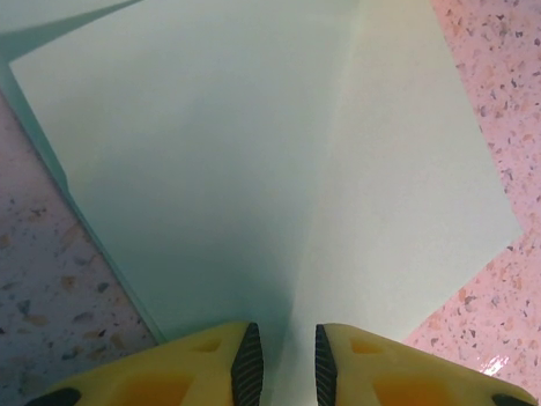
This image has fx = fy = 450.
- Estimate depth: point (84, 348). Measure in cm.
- 8.3 centimeters or so.
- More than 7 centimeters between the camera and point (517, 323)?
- yes
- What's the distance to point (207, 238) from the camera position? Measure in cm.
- Roughly 9.1 centimeters.
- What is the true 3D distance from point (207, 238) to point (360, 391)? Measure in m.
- It's about 0.042 meters.
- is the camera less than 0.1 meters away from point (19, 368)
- yes
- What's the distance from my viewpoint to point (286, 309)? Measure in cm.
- Looks like 9.9 centimeters.
